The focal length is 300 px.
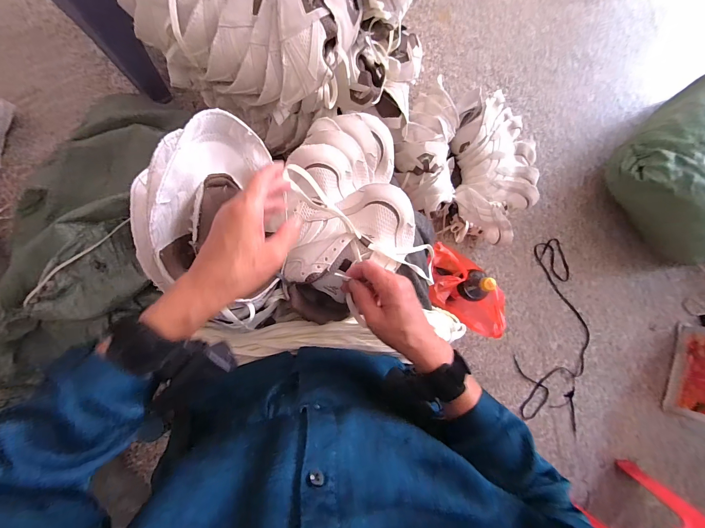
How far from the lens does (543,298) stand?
0.909 metres

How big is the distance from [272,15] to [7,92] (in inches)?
37.18

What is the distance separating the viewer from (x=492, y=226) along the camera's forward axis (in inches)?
32.73

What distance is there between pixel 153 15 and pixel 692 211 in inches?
46.57

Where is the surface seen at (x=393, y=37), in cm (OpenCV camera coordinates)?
(7.8, -43.1, 57.2)

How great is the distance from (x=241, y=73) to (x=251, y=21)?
0.210 feet

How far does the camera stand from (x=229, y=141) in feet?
1.071

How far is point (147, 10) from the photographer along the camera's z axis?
0.429 m

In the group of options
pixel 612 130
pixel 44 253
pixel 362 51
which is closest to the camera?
pixel 362 51

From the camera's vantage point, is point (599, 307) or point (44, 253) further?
point (599, 307)

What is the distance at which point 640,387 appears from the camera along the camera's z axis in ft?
3.074

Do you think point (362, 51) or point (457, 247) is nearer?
point (362, 51)

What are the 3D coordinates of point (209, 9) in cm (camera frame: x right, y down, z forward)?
(-19.3, -34.3, 40.5)

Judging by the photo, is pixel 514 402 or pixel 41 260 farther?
pixel 514 402

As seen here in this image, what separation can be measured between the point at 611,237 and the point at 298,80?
1.030 metres

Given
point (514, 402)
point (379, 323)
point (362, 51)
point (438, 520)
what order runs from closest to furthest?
point (438, 520)
point (379, 323)
point (362, 51)
point (514, 402)

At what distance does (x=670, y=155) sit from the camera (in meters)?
0.720

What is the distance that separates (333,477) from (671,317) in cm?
121.8

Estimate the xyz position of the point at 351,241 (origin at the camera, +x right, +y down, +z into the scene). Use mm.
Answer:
(-2, -30, 397)

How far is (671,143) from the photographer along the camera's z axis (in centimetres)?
75.7

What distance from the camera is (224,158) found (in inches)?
13.13

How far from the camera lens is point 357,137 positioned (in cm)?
44.7

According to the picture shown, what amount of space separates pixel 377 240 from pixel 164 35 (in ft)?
1.443
